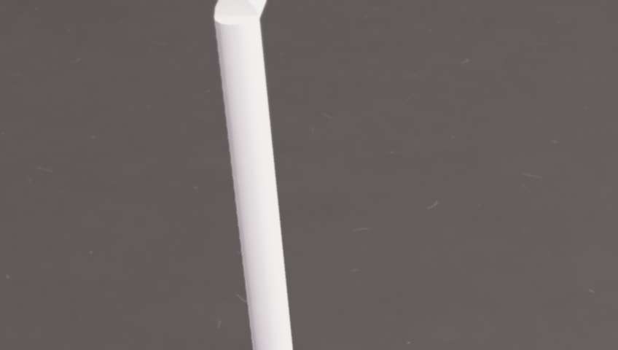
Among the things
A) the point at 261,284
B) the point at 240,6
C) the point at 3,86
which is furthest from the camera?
the point at 3,86

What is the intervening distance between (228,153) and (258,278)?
32.68 inches

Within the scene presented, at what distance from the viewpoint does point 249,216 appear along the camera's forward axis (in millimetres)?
455

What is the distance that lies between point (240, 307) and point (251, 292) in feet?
1.772

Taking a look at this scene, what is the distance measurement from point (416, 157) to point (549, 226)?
0.583 feet

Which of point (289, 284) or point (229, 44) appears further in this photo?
point (289, 284)

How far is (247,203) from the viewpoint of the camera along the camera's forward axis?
1.486ft

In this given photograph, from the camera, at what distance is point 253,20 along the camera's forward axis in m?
0.426

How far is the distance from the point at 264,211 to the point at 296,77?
104.3 cm

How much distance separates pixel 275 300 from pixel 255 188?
3.9 centimetres

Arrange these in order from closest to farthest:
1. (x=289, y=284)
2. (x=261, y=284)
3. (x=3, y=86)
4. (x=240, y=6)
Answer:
(x=240, y=6) → (x=261, y=284) → (x=289, y=284) → (x=3, y=86)

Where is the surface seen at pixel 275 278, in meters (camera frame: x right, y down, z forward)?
(-0.010, 0.030, 0.467)

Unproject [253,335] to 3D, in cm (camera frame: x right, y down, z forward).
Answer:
(-1.7, 4.8, 47.9)

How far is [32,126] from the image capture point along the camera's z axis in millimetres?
1383

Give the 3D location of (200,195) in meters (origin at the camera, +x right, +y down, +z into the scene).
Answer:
(-0.082, 0.015, 1.203)

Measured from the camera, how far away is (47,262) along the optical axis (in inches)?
42.94

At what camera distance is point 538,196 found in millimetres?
1171

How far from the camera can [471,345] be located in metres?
0.942

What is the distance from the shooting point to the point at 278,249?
0.464 metres

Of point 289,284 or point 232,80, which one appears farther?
point 289,284

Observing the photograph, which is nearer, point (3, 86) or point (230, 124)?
point (230, 124)

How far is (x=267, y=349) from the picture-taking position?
0.479 metres
